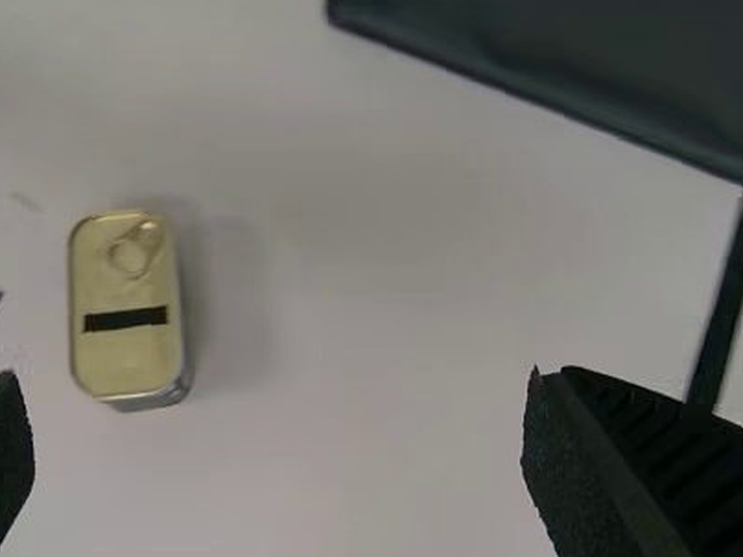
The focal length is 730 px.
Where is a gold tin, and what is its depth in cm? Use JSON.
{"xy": [129, 355], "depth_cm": 35.4}
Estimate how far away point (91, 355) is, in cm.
35.3
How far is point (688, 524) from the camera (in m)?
0.078
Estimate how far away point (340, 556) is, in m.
0.382
